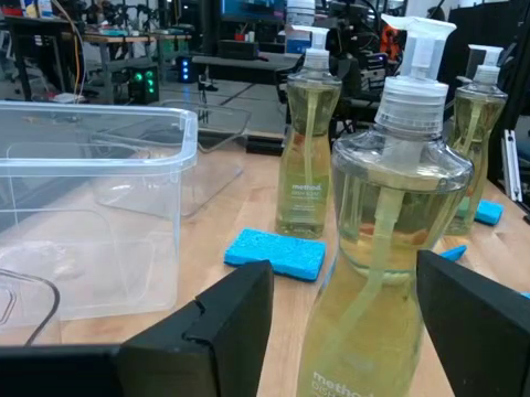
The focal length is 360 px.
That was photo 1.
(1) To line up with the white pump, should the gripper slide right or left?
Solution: right
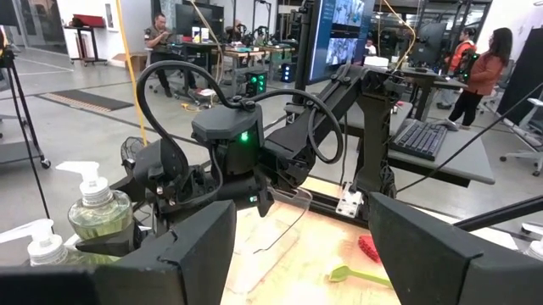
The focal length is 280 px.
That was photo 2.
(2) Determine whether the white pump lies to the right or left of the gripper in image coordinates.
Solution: left
